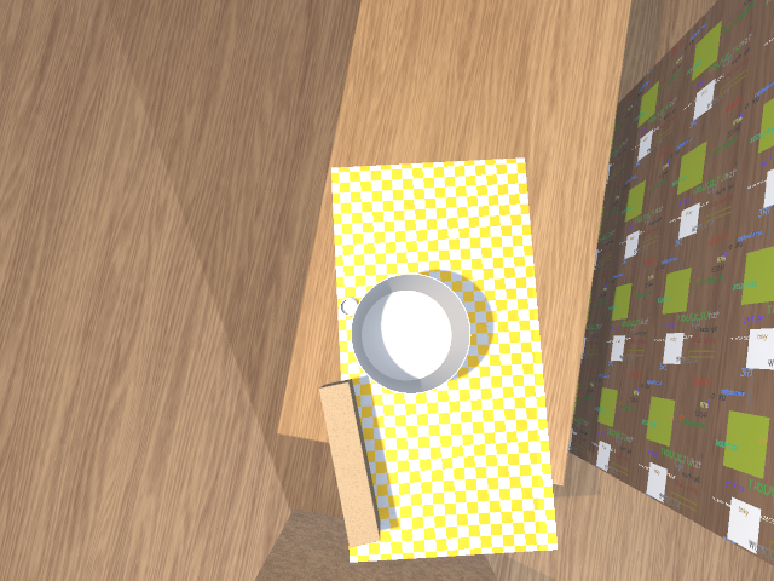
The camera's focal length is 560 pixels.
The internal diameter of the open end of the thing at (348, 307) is 1.1 inches.
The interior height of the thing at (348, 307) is 0.6 inches.
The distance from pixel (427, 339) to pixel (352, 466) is 9.9 inches.
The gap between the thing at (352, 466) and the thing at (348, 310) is 4.3 inches.
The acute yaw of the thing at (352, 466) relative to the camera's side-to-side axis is 78°.
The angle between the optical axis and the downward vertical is 6°.
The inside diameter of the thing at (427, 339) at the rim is 7.0 inches.
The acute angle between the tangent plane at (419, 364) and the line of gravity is 90°.
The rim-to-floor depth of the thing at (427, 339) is 5.5 inches.
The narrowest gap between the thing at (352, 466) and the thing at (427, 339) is 1.3 inches.
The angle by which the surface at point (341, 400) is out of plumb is 90°.
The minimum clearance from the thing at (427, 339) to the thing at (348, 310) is 0.6 inches.
